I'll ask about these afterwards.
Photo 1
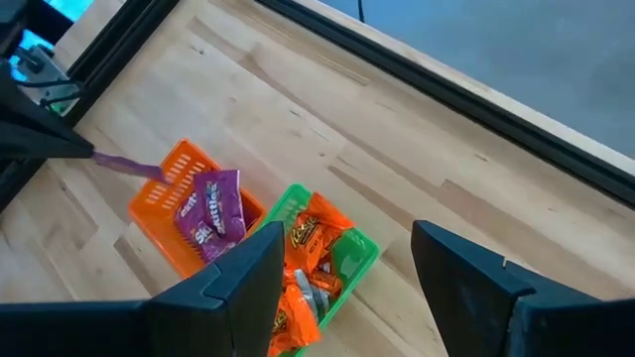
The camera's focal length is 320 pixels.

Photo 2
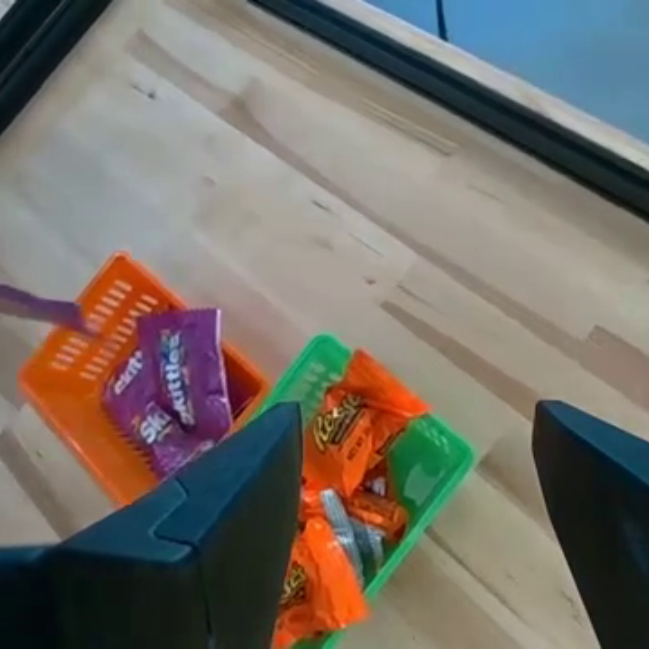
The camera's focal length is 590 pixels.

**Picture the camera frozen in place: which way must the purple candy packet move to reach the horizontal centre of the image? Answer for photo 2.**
right

